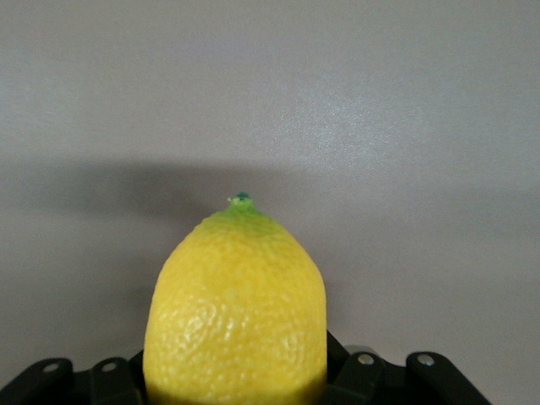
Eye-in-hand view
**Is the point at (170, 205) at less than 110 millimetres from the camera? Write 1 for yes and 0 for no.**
0

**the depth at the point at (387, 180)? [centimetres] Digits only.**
19.1

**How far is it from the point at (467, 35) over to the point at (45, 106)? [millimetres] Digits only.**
240

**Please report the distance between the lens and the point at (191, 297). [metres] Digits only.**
0.086

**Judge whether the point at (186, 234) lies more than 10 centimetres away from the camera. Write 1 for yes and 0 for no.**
1

